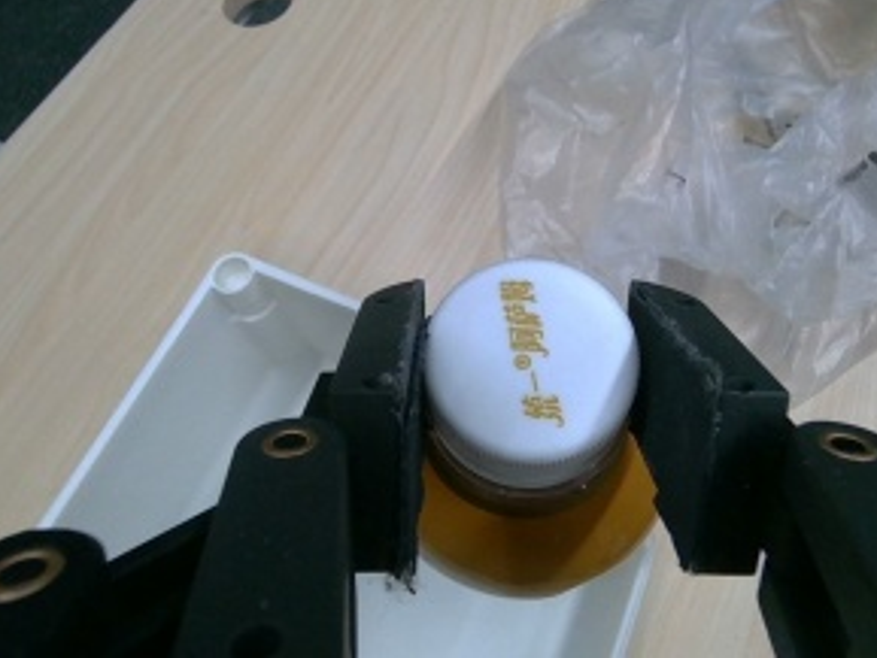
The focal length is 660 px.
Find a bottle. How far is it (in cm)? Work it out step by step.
Position in the image: (538, 513)
Edge pixels: (534, 596), (546, 263)
Size in the image = √((546 − 534)² + (596 − 263)²) = 333 px
True size ≈ 5.0 cm
Depth = focal length × true size ÷ size in the image = 660 × 5.0 ÷ 333 = 9.9 cm
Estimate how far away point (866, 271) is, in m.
0.237
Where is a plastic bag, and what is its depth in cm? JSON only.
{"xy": [772, 68], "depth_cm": 36.9}
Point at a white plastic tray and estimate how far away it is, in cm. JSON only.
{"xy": [253, 341], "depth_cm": 31.1}
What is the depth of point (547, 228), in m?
0.294
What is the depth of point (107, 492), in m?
0.258
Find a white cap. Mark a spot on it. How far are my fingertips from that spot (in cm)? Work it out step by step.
Where the fingertips would meet: pixel (526, 338), depth ≈ 11.4 cm
White cap: pixel (529, 347), depth ≈ 9.2 cm
Ahead = object depth − fingertip depth = 9.2 − 11.4 = -2.2 cm
Right of the fingertips ≈ -0.1 cm
Down from the fingertips ≈ 0.0 cm
Distance = √(ahead² + right² + down²) = √((-2.2)² + (-0.1)² + 0.0²) = 2.2 cm
